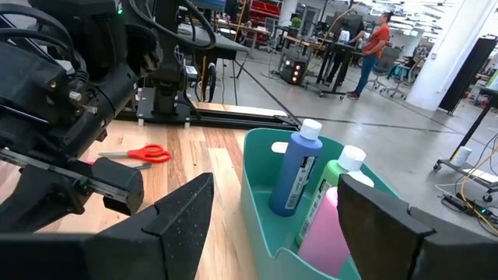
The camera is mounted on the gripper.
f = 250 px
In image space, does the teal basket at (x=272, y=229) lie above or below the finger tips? In the shot, the teal basket at (x=272, y=229) is below the finger tips.
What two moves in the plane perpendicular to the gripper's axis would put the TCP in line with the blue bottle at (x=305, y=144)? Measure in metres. To line the gripper up with the blue bottle at (x=305, y=144) in its own frame, it should move 0.070m to the right and 0.077m down.
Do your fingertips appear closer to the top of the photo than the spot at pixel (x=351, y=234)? Yes.
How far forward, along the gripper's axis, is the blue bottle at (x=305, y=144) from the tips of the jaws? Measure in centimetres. That'd be 24.3cm.
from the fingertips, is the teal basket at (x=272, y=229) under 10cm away no
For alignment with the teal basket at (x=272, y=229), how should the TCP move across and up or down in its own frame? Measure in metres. Aligning the claw with the teal basket at (x=272, y=229) in the gripper's own frame takes 0.026m to the right and 0.212m down.
